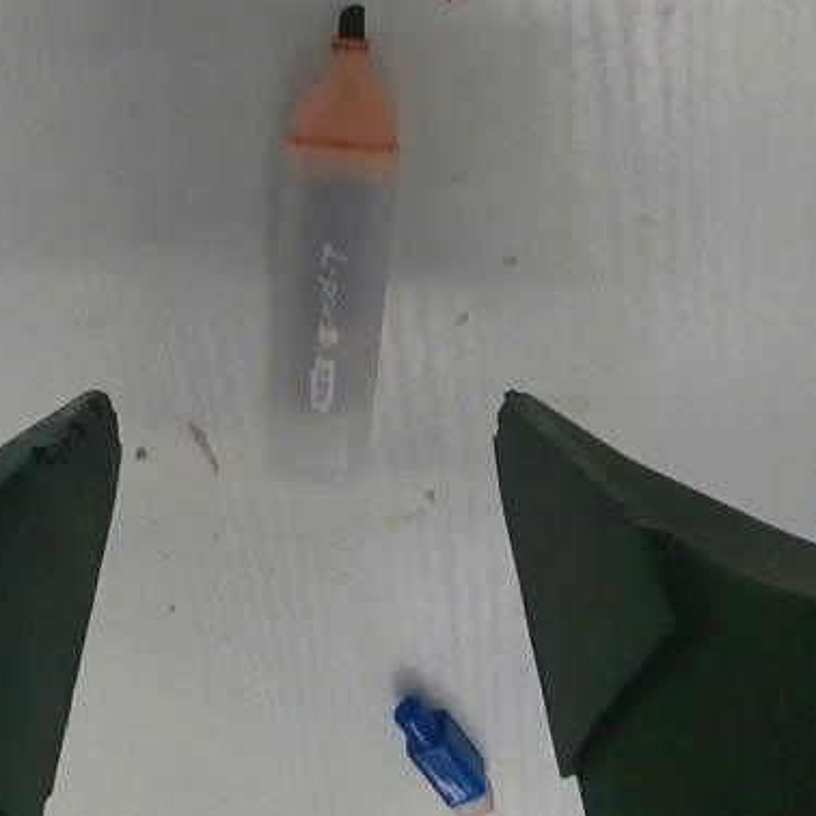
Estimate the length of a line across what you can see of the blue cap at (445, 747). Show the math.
Physical span ≈ 1.5 cm
Edges: (420, 767), (463, 734)
Span in pixels = √((463 − 420)² + (767 − 734)²) = 54 px
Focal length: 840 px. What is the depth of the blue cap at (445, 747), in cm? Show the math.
Depth = focal length × physical span / span in pixels = 840 × 1.5 / 54 = 23.3 cm
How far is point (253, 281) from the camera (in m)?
0.19
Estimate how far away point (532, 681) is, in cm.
22.7
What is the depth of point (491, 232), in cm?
17.9
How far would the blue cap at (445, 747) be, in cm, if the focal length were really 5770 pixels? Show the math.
Depth = focal length × physical span / span in pixels = 5770 × 1.5 / 54 = 160.3 cm
